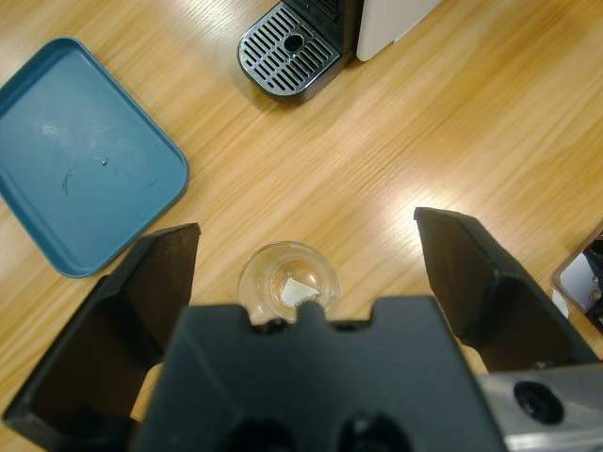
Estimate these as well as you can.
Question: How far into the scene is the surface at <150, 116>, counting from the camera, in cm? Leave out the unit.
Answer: 28.8

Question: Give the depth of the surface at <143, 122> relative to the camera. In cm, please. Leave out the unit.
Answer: 28.7

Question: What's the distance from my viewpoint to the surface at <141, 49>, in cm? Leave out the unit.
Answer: 29.4

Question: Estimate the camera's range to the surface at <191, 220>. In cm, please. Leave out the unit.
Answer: 27.8

